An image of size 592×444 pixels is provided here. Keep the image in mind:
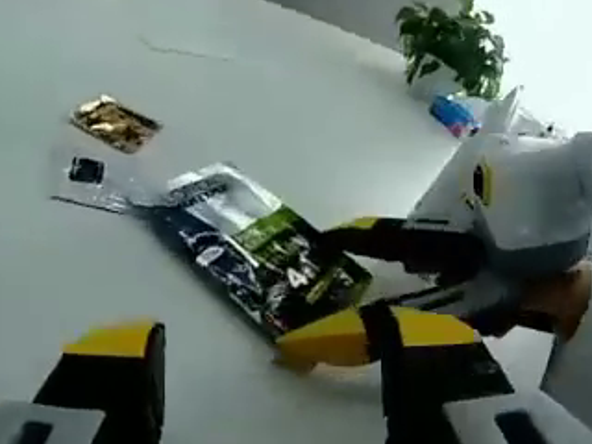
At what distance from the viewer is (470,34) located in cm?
93.7

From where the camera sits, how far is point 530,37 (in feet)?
6.660

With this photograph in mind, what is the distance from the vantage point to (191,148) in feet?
1.063

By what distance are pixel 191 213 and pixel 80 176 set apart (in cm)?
8.0

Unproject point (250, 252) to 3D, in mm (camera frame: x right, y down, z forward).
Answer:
(-29, 20, 255)

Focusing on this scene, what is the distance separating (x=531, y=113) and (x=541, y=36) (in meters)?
0.522

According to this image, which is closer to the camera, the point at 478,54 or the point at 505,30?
the point at 478,54

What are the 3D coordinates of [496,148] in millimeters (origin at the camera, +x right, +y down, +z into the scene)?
(115, -36, 200)

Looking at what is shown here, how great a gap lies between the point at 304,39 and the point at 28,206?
0.880 metres

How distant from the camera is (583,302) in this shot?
0.638 feet

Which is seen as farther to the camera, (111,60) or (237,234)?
(111,60)

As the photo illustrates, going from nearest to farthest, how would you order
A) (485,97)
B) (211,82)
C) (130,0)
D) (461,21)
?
(211,82), (130,0), (461,21), (485,97)

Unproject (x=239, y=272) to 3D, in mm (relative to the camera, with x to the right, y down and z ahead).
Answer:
(-34, 32, 239)

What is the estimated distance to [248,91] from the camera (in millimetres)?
478

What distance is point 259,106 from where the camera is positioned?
1.501 feet

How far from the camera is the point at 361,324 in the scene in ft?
0.638

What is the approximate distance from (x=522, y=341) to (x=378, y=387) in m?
0.218

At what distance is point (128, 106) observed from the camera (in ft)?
1.047

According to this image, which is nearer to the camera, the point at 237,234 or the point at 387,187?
the point at 237,234

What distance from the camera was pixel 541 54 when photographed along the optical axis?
201.0 cm

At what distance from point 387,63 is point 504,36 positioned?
148.6 cm

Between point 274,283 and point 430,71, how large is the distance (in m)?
0.975

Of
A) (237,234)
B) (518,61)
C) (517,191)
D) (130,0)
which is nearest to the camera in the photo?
(517,191)
